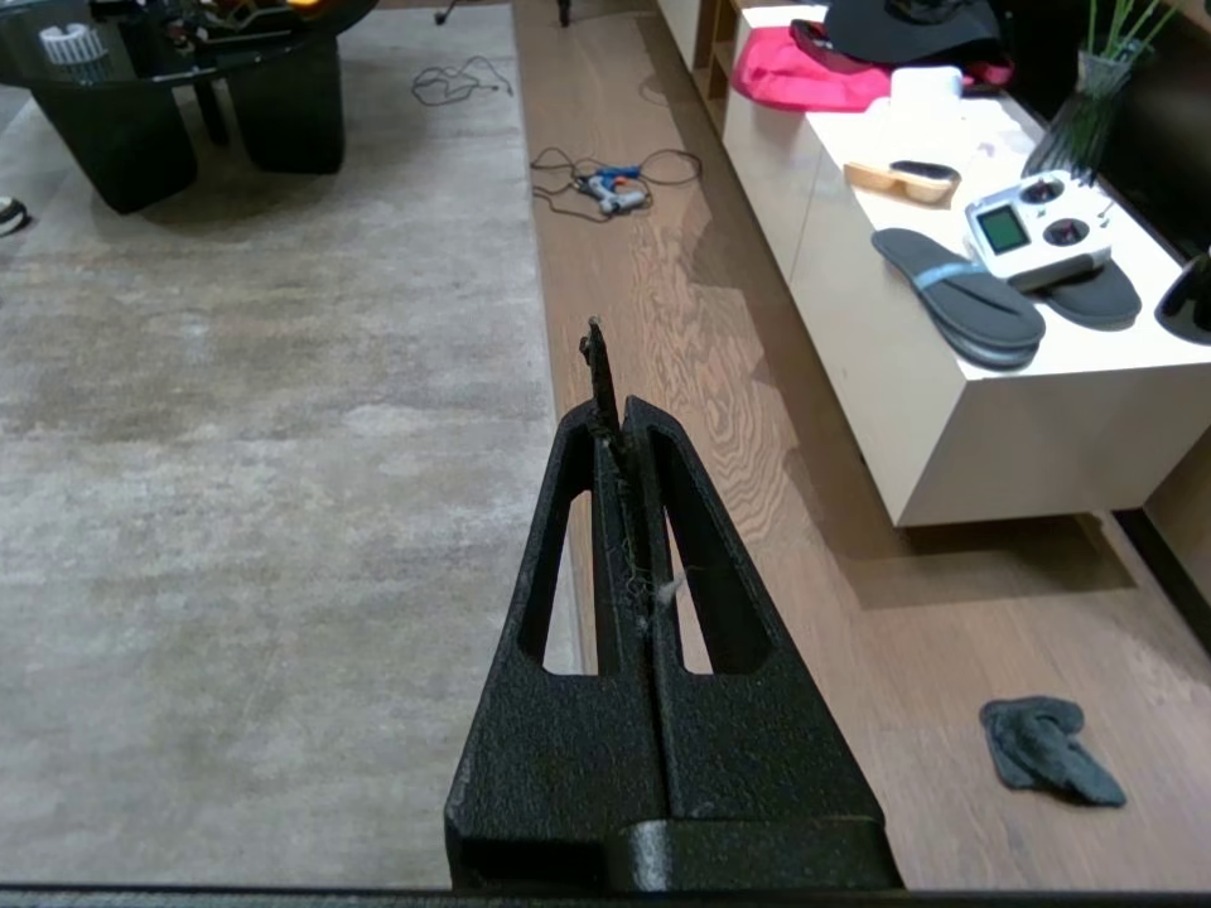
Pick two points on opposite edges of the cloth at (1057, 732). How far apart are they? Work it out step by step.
True span ≈ 11.8 cm
Edges: (1045, 791), (1064, 700)
Span in the image = sqrt((1064 - 1045)^2 + (791 - 700)^2) = 93 px
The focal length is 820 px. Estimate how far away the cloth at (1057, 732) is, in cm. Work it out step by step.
Depth = focal length * true span / span in the image = 820 * 11.8 / 93 = 104.0 cm
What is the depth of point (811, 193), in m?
1.382
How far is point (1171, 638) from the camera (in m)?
1.163
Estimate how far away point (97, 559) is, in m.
1.275
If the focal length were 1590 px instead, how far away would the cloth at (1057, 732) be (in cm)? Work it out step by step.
Depth = focal length * true span / span in the image = 1590 * 11.8 / 93 = 201.7 cm
